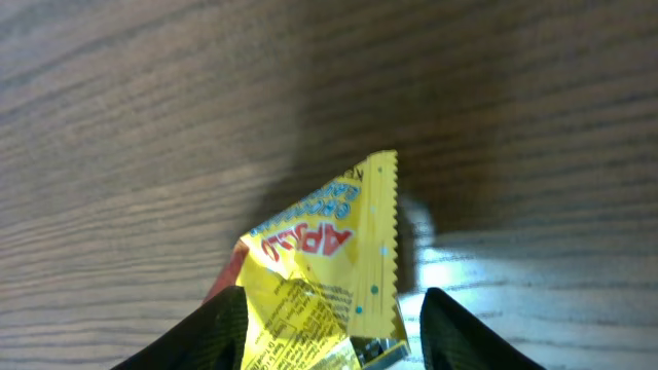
1. Now determine: the spot at (136, 348) or the spot at (613, 169), which is farther from the camera?
A) the spot at (613, 169)
B) the spot at (136, 348)
B
2. From the camera, how far is the spot at (220, 318)?
A) 7.5 centimetres
B) 3.8 centimetres
A
3. Depth estimate for the spot at (609, 307), please.
A) 17.5 centimetres
B) 10.1 centimetres
C) 5.8 centimetres
D) 30.3 centimetres
B
4. Give me the range from the camera to the spot at (67, 253).
A) 25.6 centimetres
B) 17.5 centimetres
C) 37.5 centimetres
B
5. What's the camera depth reading for the spot at (28, 186)?
A) 31.9 centimetres
B) 9.0 centimetres
C) 60.2 centimetres
D) 16.9 centimetres
D
6. Estimate the true distance between the spot at (28, 186) and the spot at (67, 253).
A) 1.2 centimetres
B) 0.7 centimetres
C) 2.2 centimetres
D) 3.9 centimetres
D
